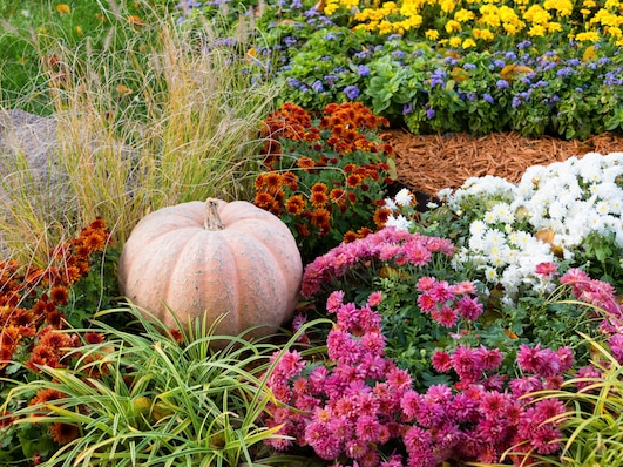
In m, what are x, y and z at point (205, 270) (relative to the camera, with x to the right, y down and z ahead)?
(-0.41, 0.14, 3.01)

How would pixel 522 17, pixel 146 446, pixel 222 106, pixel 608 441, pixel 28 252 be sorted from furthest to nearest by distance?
pixel 522 17, pixel 222 106, pixel 28 252, pixel 146 446, pixel 608 441

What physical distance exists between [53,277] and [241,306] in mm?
750

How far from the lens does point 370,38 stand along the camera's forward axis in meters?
5.70

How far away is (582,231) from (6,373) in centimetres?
226

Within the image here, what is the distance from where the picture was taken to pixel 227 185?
4.08m

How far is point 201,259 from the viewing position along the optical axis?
119 inches

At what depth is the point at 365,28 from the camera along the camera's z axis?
5.81 metres

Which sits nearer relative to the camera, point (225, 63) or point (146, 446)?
point (146, 446)

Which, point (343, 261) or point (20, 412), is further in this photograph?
point (343, 261)

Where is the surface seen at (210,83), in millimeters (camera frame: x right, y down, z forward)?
(-552, -819, 4204)

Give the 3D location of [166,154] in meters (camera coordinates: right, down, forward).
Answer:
(-0.71, -0.39, 3.78)

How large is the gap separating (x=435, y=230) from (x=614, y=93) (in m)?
2.18

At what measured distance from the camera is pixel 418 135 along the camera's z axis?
509 cm

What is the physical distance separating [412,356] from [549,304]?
1.92 feet

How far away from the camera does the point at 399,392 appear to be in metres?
2.41

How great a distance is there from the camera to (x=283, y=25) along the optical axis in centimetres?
580

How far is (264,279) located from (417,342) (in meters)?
0.68

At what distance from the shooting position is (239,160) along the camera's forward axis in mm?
4141

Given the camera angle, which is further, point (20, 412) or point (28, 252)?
point (28, 252)

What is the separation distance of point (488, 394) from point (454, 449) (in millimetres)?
244

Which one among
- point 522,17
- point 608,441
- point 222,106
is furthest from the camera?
point 522,17

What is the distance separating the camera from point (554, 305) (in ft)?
9.27
